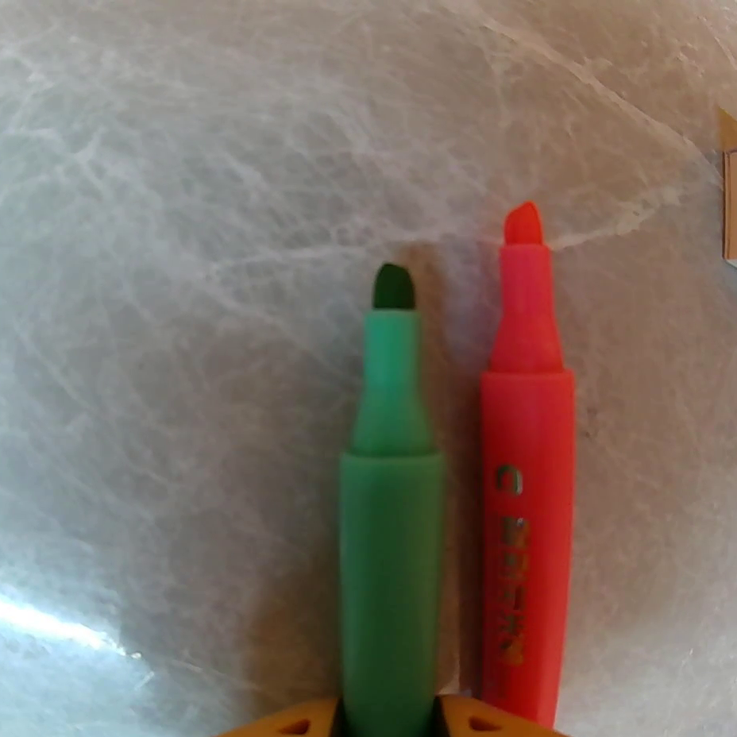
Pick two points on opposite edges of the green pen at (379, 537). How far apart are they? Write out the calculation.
True size ≈ 1.4 cm
Edges: (340, 537), (442, 539)
Apparent size = √((442 - 340)² + (539 - 537)²) = 102 px
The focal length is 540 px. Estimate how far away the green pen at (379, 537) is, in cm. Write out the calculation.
Distance from the camera = focal length × true size / apparent size = 540 × 1.4 / 102 = 7.4 cm
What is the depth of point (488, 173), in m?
0.079
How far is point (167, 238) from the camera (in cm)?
7.0
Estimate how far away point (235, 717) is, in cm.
8.6
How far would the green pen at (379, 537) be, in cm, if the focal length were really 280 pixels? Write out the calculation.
Distance from the camera = focal length × true size / apparent size = 280 × 1.4 / 102 = 3.8 cm
